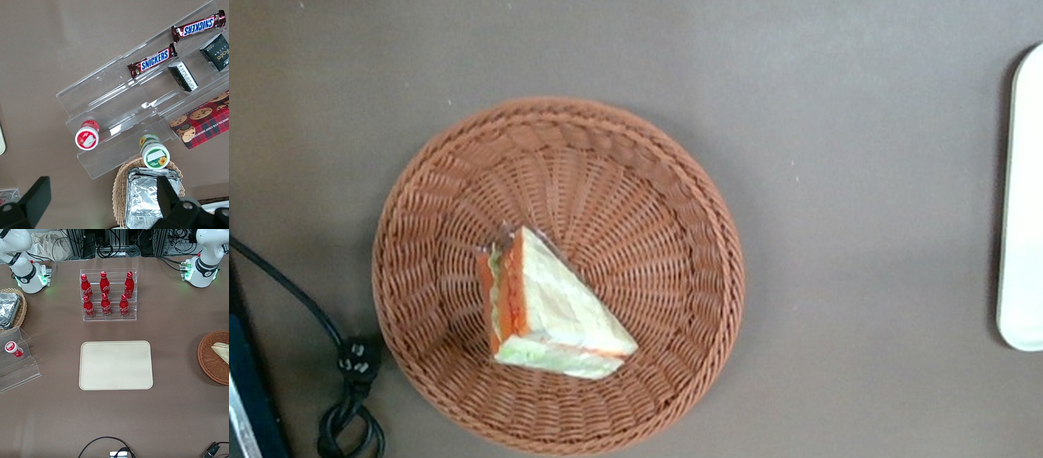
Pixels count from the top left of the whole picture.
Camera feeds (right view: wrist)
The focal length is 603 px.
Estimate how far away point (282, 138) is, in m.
0.491
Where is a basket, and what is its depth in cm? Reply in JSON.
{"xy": [656, 165], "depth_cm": 47.0}
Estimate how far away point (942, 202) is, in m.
0.512
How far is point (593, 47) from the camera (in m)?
0.474
